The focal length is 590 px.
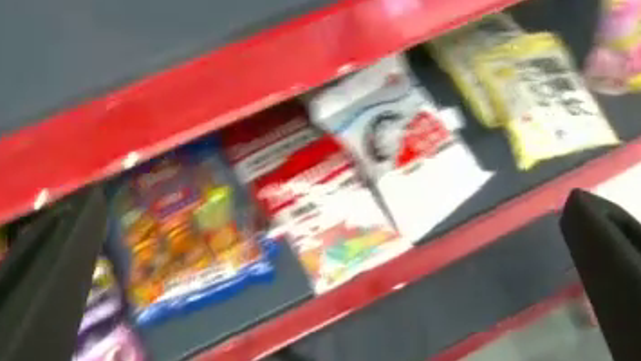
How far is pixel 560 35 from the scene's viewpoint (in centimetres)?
85.9

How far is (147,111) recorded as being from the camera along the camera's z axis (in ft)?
1.021

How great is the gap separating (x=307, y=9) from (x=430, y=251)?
437 mm

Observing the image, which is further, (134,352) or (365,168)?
(365,168)

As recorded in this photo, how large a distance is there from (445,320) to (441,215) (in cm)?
39.4

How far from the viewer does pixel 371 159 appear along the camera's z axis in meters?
0.710

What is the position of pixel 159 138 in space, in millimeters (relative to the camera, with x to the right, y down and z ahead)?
(-88, -22, 320)

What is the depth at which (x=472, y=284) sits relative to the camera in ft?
3.472

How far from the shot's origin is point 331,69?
345mm

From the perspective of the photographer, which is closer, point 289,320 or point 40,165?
point 40,165

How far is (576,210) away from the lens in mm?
120

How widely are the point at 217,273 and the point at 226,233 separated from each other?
0.049 metres

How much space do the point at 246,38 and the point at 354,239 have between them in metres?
0.397

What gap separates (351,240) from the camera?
2.225 feet

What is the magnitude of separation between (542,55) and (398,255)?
351 millimetres

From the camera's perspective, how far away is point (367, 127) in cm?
72.3

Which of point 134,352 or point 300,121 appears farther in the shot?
point 300,121

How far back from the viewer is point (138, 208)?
68.2 centimetres

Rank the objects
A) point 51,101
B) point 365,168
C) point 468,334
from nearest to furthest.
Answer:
point 51,101 → point 365,168 → point 468,334

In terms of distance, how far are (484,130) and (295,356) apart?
505 millimetres

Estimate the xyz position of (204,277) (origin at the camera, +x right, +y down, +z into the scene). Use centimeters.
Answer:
(-12.9, 11.0, 64.2)

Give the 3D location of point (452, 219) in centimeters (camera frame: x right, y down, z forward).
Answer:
(15.7, 4.9, 70.8)

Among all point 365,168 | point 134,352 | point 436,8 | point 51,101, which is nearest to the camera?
point 51,101
